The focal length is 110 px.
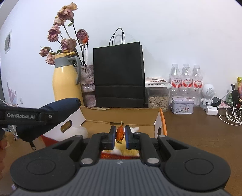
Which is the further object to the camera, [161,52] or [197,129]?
[161,52]

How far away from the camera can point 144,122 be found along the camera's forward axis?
0.407 m

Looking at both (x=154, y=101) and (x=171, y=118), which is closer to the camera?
(x=171, y=118)

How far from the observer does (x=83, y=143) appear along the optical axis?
0.272ft

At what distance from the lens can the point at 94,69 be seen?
22.17 inches

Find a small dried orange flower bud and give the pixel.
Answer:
(120, 134)

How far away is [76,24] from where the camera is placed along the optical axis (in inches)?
23.74

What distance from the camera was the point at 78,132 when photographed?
324 millimetres

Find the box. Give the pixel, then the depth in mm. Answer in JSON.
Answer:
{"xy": [121, 119], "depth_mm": 429}

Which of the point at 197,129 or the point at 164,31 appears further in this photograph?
the point at 164,31

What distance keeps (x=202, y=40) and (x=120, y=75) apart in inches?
19.91

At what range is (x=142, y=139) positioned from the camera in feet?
0.278

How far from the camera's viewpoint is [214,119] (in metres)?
0.371

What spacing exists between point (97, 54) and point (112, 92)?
0.209 metres

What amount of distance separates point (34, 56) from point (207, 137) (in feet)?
4.528

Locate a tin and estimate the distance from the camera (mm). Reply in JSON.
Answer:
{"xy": [182, 105], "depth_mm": 456}

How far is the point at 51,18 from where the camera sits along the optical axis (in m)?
0.643

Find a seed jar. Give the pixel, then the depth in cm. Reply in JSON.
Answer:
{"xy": [158, 99], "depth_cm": 49.8}

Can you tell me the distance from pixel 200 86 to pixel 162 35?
336mm

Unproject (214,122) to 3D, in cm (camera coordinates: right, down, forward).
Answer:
(39.6, 9.1, 34.8)

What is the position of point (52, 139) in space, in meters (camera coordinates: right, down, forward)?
(-0.172, 0.099, 0.236)
